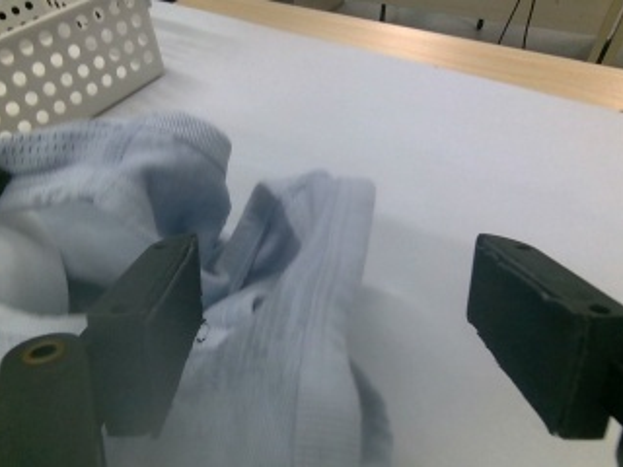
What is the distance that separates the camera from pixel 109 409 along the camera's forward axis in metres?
0.068

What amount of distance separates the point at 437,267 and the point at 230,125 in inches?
7.51

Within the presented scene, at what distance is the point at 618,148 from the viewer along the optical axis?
0.898 feet

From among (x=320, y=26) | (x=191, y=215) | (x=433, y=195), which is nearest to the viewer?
(x=191, y=215)

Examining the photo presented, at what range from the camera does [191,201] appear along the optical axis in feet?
0.583

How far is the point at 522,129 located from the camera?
29.3 centimetres

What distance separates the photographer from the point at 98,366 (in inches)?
2.60

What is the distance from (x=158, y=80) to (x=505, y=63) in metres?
0.317

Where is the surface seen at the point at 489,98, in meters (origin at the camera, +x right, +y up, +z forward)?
(0.133, 0.101, 0.320)

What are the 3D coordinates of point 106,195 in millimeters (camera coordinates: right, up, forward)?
(-76, 14, 153)

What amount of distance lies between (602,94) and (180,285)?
0.392 metres

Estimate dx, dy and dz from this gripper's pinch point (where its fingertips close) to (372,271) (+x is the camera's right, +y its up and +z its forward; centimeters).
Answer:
(2.7, -1.4, 11.3)

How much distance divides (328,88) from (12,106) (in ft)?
0.764

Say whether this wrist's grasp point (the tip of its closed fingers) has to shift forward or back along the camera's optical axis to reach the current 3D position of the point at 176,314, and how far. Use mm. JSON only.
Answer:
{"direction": "back", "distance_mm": 32}

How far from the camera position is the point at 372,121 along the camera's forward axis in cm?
31.3

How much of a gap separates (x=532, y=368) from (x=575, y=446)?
0.392 ft

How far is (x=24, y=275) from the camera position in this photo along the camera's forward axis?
0.151m

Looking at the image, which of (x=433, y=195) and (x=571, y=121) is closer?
(x=433, y=195)

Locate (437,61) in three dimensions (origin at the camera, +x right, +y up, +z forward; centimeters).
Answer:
(11.8, 16.3, 40.3)

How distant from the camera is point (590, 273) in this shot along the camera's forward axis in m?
0.216

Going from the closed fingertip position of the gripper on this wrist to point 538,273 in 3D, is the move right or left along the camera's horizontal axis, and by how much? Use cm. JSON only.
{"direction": "right", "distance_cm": 3.8}

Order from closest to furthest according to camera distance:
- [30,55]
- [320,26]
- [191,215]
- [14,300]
1. [14,300]
2. [191,215]
3. [30,55]
4. [320,26]

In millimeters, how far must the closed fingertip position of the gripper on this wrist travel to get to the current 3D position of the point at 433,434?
105

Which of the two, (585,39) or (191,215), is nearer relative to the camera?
(191,215)

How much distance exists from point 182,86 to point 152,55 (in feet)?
0.122

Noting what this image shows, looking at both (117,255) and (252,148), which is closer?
(117,255)

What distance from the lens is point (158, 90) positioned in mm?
367
